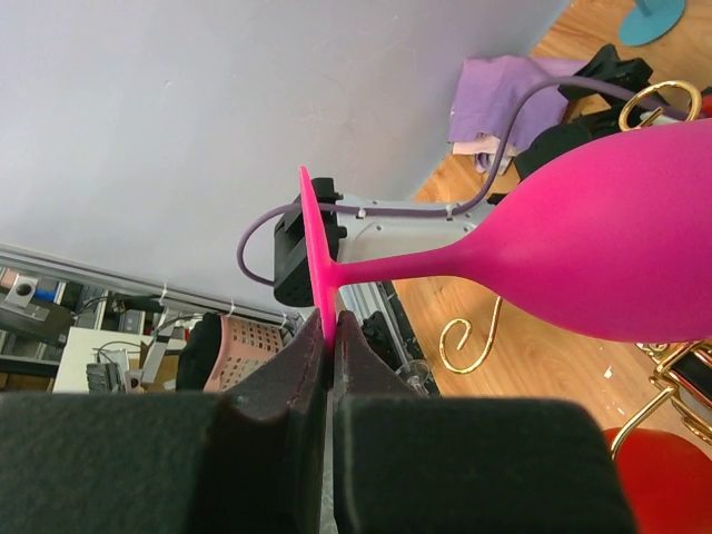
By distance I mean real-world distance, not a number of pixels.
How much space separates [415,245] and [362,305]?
0.450 metres

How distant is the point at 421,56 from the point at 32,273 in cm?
83.0

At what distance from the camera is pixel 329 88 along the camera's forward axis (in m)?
0.743

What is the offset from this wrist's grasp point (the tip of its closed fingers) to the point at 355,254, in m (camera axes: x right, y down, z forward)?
(0.009, -0.030, 0.308)

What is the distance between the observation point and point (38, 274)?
0.825 metres

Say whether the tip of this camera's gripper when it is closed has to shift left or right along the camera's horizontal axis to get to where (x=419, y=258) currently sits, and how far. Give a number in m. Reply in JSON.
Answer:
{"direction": "right", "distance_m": 0.029}

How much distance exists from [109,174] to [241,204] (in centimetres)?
23.5

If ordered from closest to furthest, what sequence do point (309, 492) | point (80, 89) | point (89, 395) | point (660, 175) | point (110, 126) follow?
1. point (89, 395)
2. point (309, 492)
3. point (660, 175)
4. point (80, 89)
5. point (110, 126)

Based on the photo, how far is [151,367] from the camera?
101.0 centimetres

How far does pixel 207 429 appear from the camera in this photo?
3.2 cm

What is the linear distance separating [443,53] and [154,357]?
2.918 feet

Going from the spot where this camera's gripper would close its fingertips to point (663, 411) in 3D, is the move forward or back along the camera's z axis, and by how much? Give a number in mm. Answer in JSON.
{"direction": "forward", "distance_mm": 286}

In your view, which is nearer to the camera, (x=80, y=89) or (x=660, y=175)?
(x=660, y=175)

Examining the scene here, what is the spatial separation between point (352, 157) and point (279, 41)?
9.78 inches

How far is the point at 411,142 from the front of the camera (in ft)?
2.804

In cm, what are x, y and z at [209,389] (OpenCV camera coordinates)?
(-34.5, 30.3, 104.0)

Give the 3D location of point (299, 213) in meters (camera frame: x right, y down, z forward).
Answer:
(-0.058, -0.056, 0.475)

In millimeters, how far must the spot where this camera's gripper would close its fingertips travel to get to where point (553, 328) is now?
489

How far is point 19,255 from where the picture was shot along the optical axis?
2.617 feet

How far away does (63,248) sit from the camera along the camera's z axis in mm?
827

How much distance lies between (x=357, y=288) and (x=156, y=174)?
452mm

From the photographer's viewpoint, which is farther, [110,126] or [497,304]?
[110,126]

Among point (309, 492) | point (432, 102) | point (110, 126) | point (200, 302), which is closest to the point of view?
point (309, 492)

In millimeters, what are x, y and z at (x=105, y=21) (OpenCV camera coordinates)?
(-348, -341, 601)

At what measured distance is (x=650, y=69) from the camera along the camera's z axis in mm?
402

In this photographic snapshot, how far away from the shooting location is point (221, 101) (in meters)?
0.715
